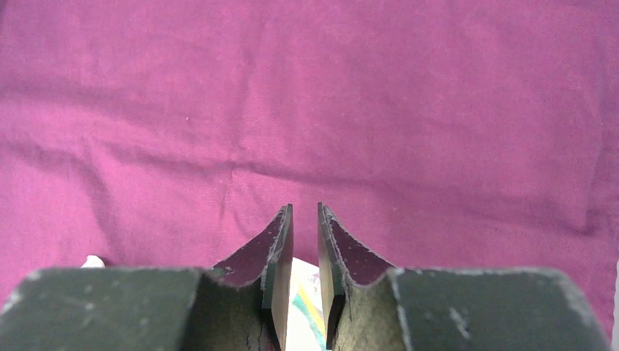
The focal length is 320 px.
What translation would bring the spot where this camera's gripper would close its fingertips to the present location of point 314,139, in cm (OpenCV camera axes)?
(0.7, -4.5, 9.4)

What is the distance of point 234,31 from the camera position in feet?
0.861

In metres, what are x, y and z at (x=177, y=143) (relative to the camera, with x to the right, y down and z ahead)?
(-0.109, -0.027, 0.263)

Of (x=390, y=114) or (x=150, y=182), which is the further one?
(x=150, y=182)

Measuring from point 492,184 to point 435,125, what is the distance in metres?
0.057

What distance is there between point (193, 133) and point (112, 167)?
0.262 ft

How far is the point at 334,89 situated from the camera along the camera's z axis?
0.244 m

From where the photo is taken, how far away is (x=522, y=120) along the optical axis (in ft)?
0.720

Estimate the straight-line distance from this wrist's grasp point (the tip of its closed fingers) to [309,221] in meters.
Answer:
0.091

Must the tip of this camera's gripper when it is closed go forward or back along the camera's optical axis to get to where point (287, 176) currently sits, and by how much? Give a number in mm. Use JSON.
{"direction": "forward", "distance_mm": 95}

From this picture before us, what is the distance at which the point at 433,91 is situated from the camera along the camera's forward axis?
23.1 cm

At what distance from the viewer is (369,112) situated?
238mm

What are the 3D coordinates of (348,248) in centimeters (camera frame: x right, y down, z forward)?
(1.2, 2.1, 9.3)

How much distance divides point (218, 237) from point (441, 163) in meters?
0.178

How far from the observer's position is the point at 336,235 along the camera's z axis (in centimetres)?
10.3

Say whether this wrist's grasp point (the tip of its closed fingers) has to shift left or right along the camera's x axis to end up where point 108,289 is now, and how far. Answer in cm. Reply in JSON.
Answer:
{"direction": "left", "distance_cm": 1.9}

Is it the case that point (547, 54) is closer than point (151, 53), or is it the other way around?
point (547, 54)

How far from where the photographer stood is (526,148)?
0.714 feet

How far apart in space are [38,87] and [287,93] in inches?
9.42

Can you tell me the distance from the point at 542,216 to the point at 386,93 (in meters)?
0.136

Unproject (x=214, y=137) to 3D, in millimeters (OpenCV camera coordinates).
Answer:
(-76, -32, 257)

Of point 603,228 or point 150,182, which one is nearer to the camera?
point 603,228

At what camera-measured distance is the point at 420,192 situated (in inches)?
8.93

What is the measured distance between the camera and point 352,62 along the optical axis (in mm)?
243

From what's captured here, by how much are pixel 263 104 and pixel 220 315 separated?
22.8 cm
